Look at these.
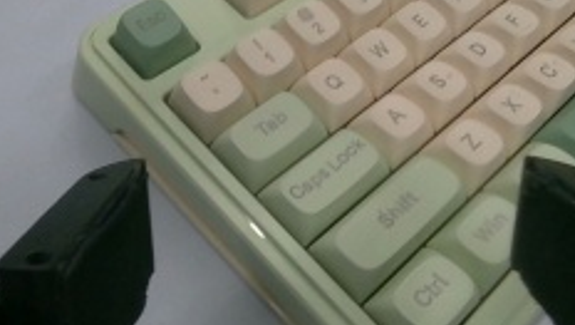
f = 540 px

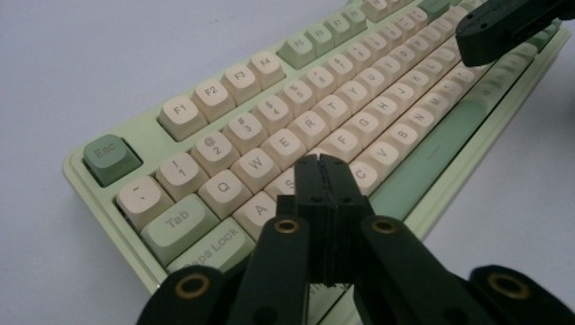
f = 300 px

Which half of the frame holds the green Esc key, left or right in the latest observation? Left.
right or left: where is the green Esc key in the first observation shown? Left.
